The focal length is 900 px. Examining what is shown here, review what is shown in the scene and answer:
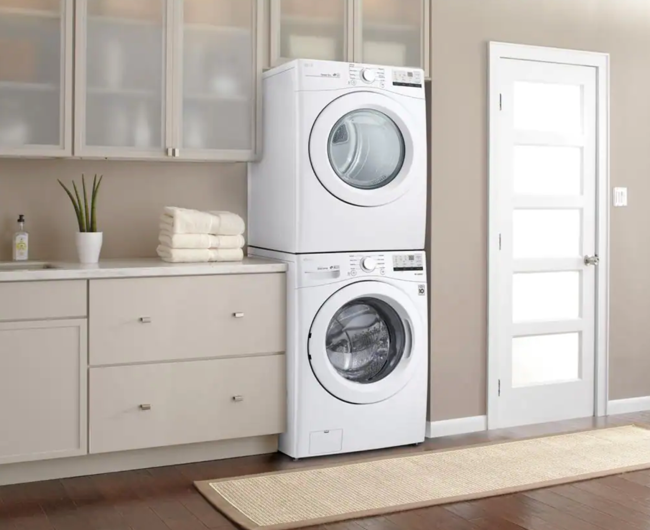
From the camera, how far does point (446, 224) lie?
14.3ft

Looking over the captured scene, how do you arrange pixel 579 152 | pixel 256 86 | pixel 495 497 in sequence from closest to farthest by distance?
pixel 495 497
pixel 256 86
pixel 579 152

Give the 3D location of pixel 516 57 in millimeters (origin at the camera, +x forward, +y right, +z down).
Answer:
(4484, 953, -1032)

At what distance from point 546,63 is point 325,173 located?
150cm

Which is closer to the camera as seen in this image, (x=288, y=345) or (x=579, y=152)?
(x=288, y=345)

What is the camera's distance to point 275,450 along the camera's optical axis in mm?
4004

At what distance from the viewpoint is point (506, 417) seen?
4.53 meters

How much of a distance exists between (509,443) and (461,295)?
743 mm

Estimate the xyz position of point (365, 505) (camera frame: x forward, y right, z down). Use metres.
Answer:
(3.23, 0.14, 0.87)

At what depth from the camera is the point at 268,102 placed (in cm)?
400

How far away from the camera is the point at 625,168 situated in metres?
4.85

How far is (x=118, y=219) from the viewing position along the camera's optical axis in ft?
13.3

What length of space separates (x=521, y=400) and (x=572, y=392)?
341 millimetres

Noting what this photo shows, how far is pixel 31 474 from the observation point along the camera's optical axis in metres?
3.51

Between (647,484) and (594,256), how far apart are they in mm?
1525

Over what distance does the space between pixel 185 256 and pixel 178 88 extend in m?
0.72

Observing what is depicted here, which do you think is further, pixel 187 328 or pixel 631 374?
pixel 631 374

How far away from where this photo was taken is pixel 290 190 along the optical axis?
3844 mm

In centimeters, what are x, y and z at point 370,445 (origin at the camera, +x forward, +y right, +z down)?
(400, 20, 80)

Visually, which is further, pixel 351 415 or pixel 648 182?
pixel 648 182

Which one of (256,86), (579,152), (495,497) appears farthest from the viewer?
(579,152)

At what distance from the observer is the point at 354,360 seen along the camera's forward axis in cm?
403

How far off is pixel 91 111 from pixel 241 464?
5.25 feet
